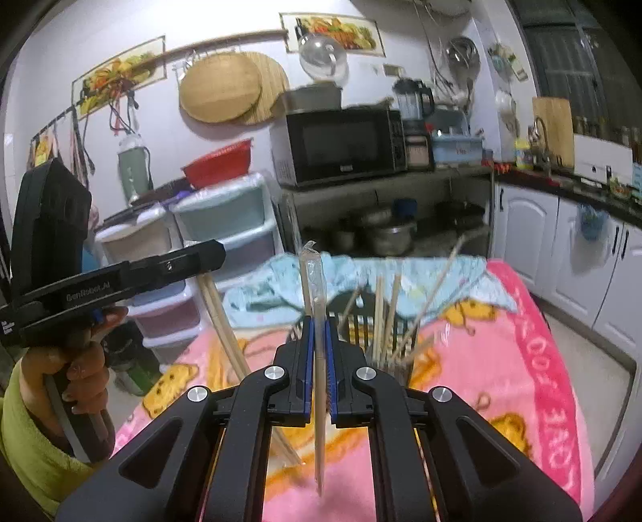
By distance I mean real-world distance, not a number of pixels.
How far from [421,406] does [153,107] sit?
1.32m

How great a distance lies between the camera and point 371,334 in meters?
0.35

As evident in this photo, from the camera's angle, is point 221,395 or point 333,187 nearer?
point 221,395

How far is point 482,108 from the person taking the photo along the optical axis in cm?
114.5

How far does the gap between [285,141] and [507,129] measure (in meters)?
1.56

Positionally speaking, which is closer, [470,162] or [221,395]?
[221,395]

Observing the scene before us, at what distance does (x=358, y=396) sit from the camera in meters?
0.07

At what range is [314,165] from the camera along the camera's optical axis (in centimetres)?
79.1

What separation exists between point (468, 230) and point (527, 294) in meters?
0.85

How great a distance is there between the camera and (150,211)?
69.2 cm

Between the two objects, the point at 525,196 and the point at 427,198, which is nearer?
the point at 525,196

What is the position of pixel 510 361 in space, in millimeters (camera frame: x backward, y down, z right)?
(-312, 172, 339)

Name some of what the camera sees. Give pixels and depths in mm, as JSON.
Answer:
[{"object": "blanket", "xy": [502, 361], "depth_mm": 318}, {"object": "rack", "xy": [385, 341], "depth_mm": 316}]

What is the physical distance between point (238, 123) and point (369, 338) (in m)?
1.05

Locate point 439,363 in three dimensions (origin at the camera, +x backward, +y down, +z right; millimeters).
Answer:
(-363, 173, 208)

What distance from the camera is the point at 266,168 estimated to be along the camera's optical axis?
3.525 ft

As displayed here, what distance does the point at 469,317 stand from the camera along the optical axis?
1.455ft

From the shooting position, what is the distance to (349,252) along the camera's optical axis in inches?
45.18
